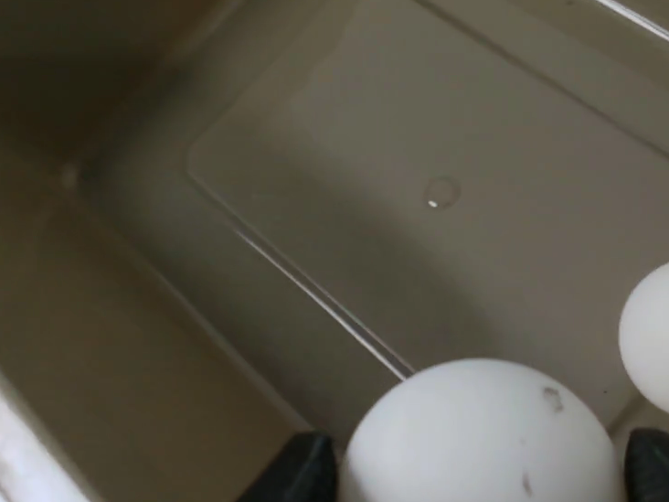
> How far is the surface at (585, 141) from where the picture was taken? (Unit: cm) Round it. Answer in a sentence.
The surface at (585, 141) lies at roughly 25 cm from the camera.
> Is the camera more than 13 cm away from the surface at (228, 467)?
yes
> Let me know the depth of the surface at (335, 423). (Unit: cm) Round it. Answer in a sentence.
As far as I can tell, the surface at (335, 423) is 24 cm from the camera.
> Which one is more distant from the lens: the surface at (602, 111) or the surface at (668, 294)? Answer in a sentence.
Of the surface at (602, 111) and the surface at (668, 294), the one with the larger depth is the surface at (602, 111).
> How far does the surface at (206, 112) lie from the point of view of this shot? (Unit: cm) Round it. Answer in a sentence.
In camera coordinates, the surface at (206, 112) has a depth of 31 cm.
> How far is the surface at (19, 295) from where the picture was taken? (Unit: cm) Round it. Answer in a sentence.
As far as I can tell, the surface at (19, 295) is 22 cm from the camera.
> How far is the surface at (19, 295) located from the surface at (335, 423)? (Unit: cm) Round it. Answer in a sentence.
A string stretched from the surface at (19, 295) to the surface at (335, 423) would measure 9 cm.
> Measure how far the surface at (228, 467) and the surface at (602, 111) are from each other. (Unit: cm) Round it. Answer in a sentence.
Going straight from the surface at (228, 467) to the surface at (602, 111) covers 15 cm.
